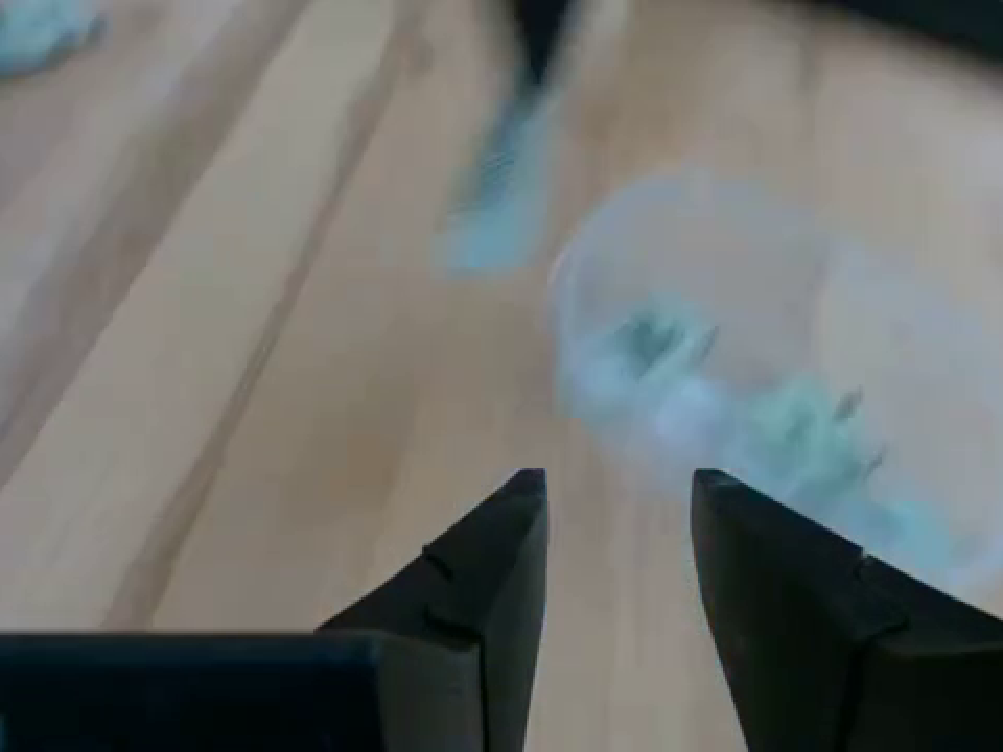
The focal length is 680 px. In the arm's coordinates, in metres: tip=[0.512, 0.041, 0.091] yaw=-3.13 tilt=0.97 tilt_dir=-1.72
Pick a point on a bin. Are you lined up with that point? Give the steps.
Bin: at (799, 408)
Where the gripper would land if lowered straight down: (512, 632)
Offset right in the picture ≈ 0.101 m
Offset up in the picture ≈ 0.082 m
Picture right, in the arm's axes = (cos(yaw), sin(yaw)) = (cos(-3.13), sin(-3.13)) = (-1.000, -0.012)
Picture up, in the arm's axes = (-sin(yaw), cos(yaw)) = (0.012, -1.000)
Move = offset right × picture right + offset up × picture up = 0.101 × (-1.000, -0.012) + 0.082 × (0.012, -1.000) = (-0.100, -0.083) m
Goal = tip + move = (0.512, 0.041) + (-0.100, -0.083) = (0.412, -0.042) m
Length of the move = √((-0.100)² + (-0.083)²) = 0.130 m
Lined up (within 0.02 m)? 0.130 ≥ 0.02, so no
